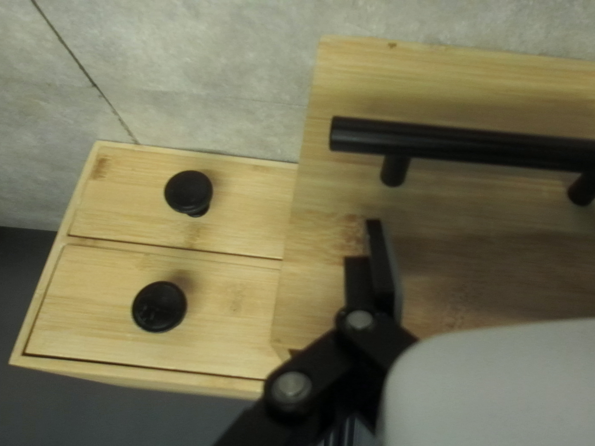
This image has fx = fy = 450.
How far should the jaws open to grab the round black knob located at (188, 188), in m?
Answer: 0.031 m
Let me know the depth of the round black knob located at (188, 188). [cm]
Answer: 29.0 cm
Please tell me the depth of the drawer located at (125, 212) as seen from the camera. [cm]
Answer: 30.5 cm
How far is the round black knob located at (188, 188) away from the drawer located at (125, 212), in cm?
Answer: 5.4 cm
